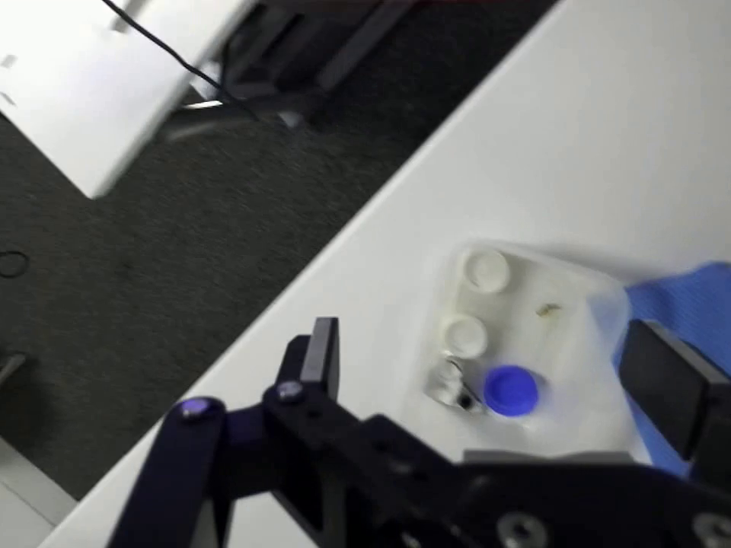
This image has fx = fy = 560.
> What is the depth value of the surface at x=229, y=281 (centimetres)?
Close to 151.0 cm.
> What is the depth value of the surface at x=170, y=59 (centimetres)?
Close to 55.3 cm.
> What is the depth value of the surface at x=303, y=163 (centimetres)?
Close to 133.4 cm.
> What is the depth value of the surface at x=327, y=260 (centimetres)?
Close to 42.9 cm.
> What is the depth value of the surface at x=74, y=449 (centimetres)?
Close to 191.3 cm.
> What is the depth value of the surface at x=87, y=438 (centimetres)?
Close to 187.7 cm.
